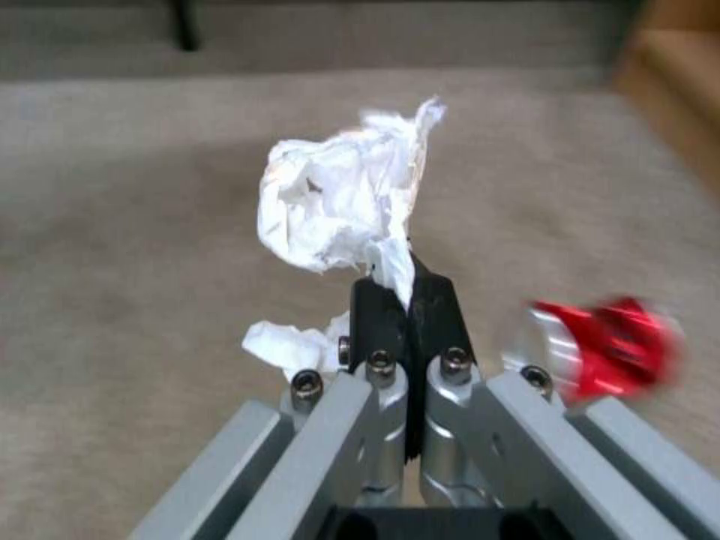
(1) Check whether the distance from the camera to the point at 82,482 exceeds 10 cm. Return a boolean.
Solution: True
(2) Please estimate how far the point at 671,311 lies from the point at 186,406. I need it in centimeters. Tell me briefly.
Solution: 41.3 cm
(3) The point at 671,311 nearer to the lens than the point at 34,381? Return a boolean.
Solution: False
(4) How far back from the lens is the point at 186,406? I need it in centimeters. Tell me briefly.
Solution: 25.6 cm or so.
